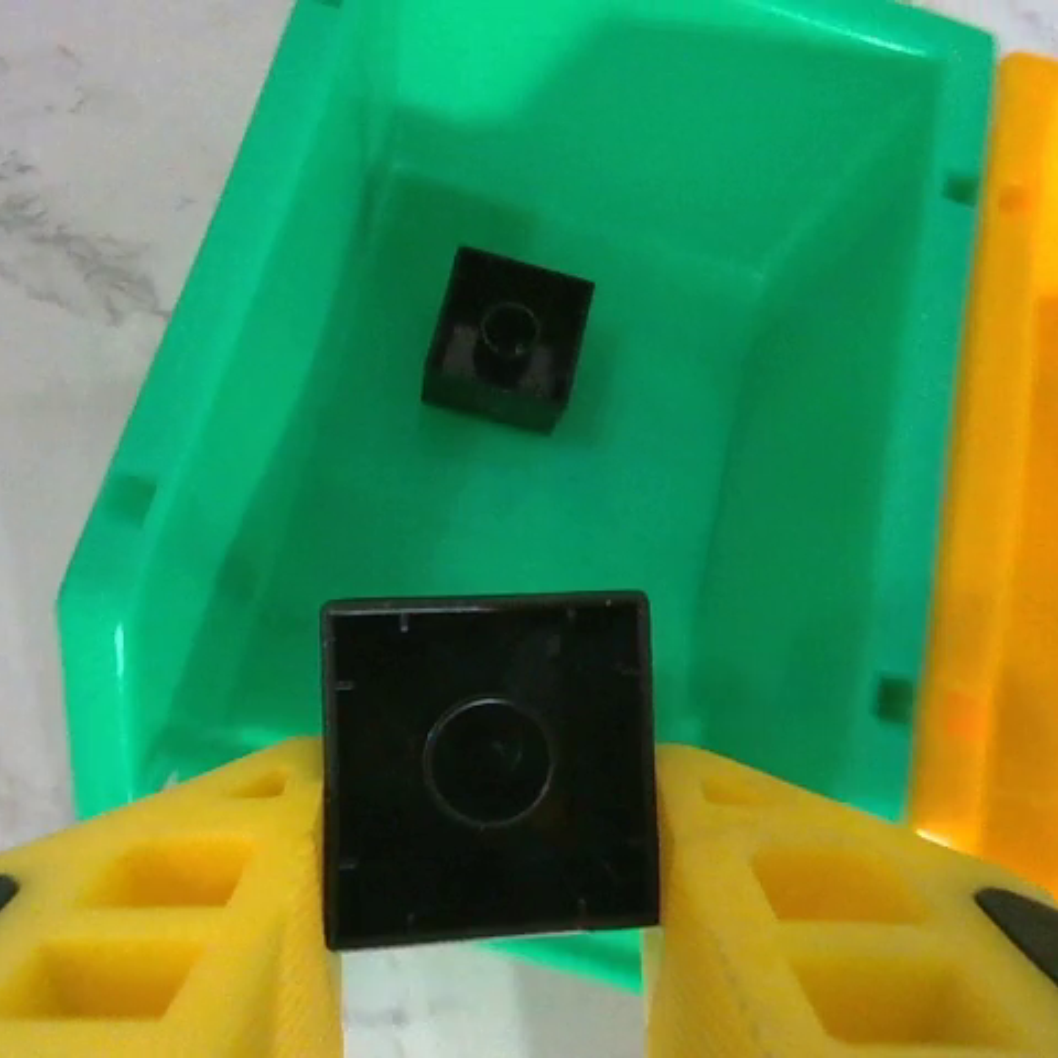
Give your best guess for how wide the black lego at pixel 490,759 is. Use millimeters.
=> 31 mm
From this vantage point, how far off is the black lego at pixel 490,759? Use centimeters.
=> 8.4 cm
